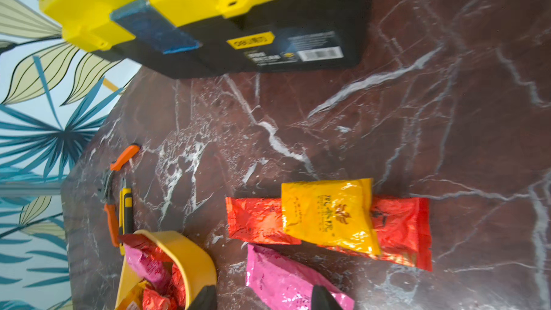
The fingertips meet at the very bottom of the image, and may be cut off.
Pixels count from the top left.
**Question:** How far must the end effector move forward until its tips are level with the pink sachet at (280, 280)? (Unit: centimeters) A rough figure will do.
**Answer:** 9 cm

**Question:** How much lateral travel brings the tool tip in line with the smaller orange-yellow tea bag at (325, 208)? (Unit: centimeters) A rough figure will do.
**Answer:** 5 cm to the right

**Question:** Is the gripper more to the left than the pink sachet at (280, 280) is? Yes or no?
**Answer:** yes

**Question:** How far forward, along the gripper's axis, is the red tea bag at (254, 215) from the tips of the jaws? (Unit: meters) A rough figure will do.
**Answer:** 0.15 m

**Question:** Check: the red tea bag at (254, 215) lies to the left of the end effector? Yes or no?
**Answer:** yes

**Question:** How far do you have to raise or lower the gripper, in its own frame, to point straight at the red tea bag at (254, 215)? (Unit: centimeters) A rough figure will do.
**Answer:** 6 cm down

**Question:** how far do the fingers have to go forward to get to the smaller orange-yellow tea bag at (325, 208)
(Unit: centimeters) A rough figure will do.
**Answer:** 9 cm

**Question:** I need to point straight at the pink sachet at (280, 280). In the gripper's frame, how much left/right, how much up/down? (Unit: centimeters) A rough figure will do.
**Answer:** 2 cm to the right, then 10 cm down

